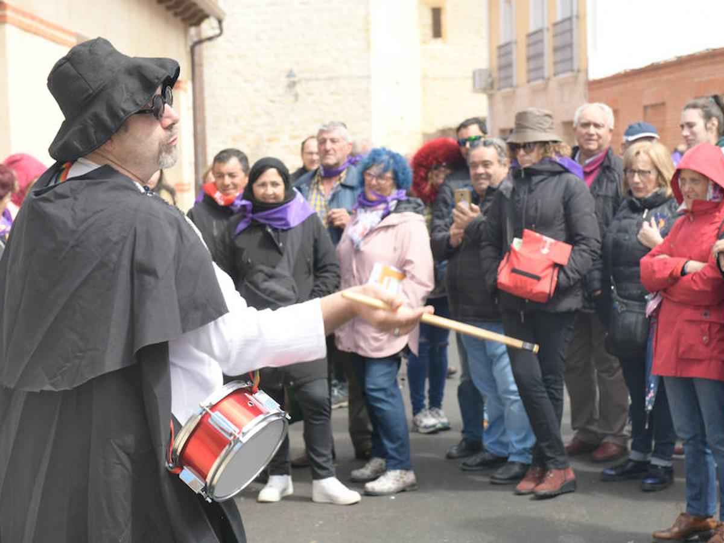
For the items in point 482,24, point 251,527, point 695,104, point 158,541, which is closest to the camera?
point 158,541

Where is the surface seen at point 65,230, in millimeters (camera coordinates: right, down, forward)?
(-742, -102, 2805)

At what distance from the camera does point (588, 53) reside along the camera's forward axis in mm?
22548

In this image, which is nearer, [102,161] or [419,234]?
[102,161]

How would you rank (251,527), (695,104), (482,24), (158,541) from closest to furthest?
(158,541)
(251,527)
(695,104)
(482,24)

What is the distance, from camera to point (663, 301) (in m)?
5.59

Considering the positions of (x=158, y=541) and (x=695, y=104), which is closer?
(x=158, y=541)

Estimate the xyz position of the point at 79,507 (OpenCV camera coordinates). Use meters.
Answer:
(-0.70, 0.58, 2.77)

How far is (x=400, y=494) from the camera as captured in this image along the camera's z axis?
6.62 m

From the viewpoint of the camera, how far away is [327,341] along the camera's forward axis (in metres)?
7.49

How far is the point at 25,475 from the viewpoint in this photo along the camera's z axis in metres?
2.83

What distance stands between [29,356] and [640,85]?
18.1m

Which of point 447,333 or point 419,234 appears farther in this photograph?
point 447,333

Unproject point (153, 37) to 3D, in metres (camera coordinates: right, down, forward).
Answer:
(-3.30, -3.71, 17.74)

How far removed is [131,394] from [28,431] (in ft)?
0.96

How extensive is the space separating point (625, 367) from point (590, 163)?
4.77 feet

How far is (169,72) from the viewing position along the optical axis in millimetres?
2959

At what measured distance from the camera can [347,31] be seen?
34.4m

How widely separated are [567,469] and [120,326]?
418cm

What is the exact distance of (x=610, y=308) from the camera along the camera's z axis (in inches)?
266

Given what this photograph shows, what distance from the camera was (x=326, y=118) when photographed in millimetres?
34607

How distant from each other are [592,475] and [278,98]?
2843cm

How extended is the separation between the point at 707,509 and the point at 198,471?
11.2ft
